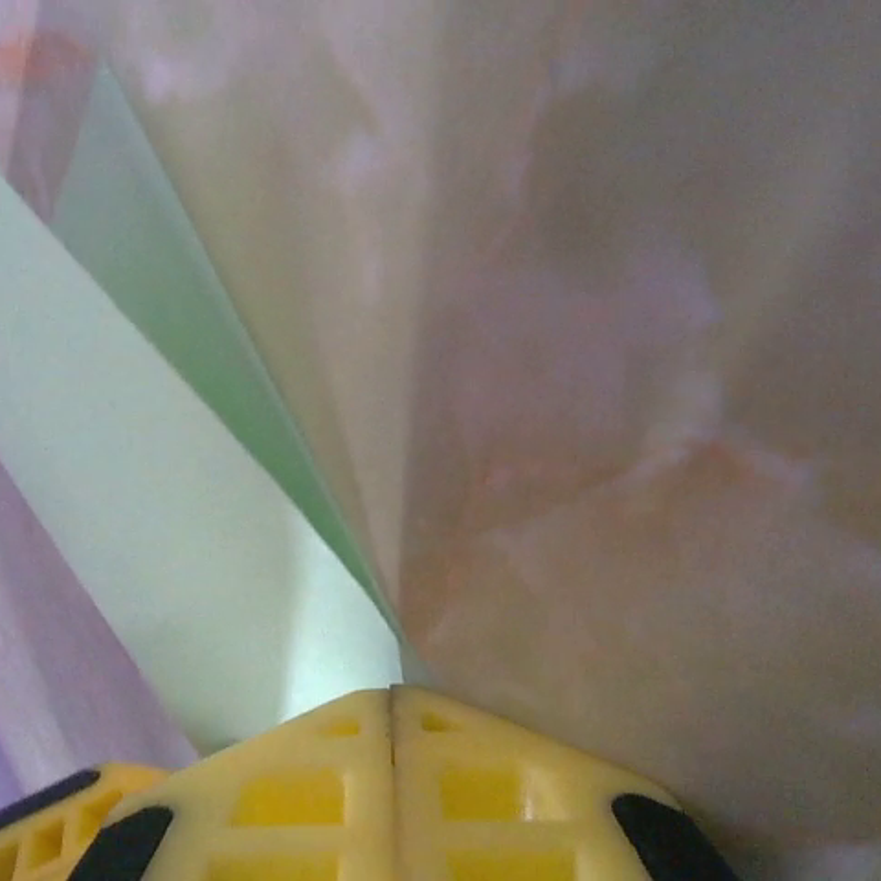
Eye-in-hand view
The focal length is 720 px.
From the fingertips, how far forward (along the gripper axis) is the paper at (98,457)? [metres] Roughly 0.063 m.
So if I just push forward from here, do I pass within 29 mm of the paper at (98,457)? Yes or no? No.
